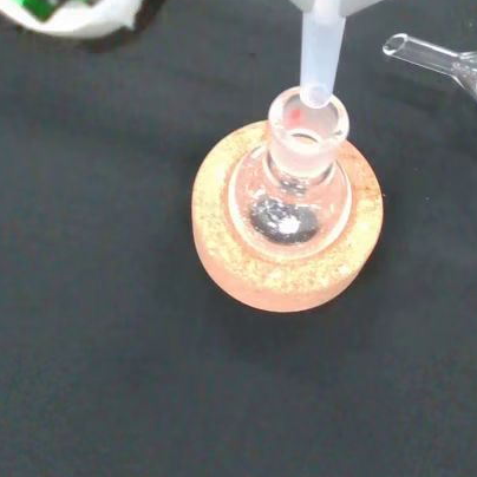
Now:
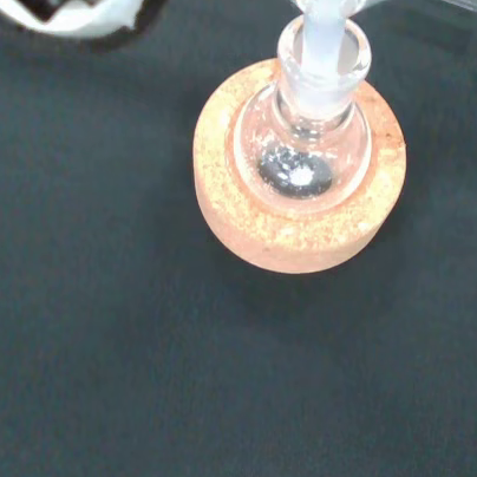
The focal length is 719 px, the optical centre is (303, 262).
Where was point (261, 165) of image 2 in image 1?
[252, 216]
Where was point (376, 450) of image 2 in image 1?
[355, 474]
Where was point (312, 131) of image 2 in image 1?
[298, 186]
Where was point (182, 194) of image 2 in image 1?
[181, 240]
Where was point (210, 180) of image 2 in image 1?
[207, 229]
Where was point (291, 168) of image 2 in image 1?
[279, 218]
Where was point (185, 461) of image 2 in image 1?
out of view
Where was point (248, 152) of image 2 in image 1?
[241, 204]
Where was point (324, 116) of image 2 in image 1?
[309, 174]
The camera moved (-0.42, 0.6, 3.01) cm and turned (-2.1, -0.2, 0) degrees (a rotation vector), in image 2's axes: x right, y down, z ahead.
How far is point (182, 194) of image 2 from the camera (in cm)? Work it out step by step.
Same point in image 1: (181, 240)
Lens distortion: small
Corrected for the turn = (181, 240) rotated by (2.1, 0.2, 0) degrees = (183, 214)
Parallax in y = 214 − 194 = 20 px
Pixels from centre = 214 − 262 = -48 px
Depth = (focal length × move down − pixels from centre × move ahead) ÷ parallax = (719 × 0.6 − (-48) × 3.01) ÷ 20 = (431.4 − (-144.48)) ÷ 20 = 575.88 ÷ 20 = 28.8 cm
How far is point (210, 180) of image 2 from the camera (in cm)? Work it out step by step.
Same point in image 1: (207, 229)
Lens distortion: small
Corrected for the turn = (207, 229) rotated by (2.1, 0.2, 0) degrees = (209, 203)
Parallax in y = 203 − 180 = 23 px
Pixels from centre = 203 − 262 = -59 px
Depth = (focal length × move down − pixels from centre × move ahead) ÷ parallax = (719 × 0.6 − (-59) × 3.01) ÷ 23 = (431.4 − (-177.59)) ÷ 23 = 608.99 ÷ 23 = 26.5 cm
